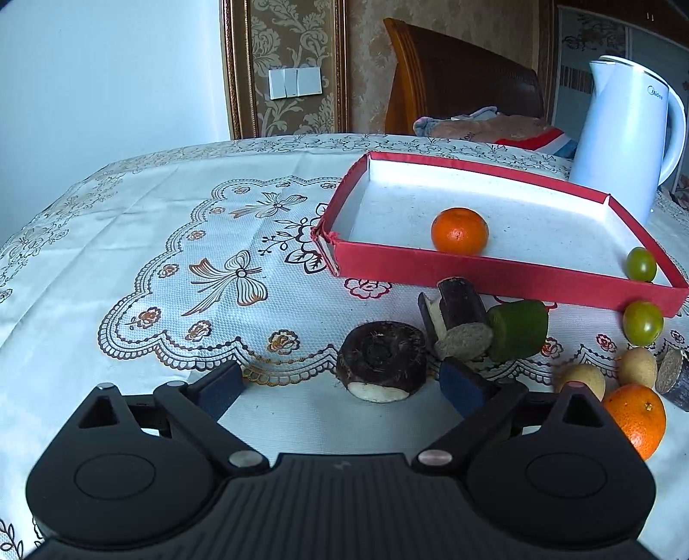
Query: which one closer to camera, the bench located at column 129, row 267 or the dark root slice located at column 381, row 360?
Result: the dark root slice
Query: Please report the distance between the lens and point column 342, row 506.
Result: approx. 4.7 cm
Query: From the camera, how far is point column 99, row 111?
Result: approx. 54.8 cm
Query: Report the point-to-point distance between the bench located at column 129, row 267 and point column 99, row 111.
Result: approx. 68.2 cm
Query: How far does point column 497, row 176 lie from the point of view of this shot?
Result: approx. 31.7 cm
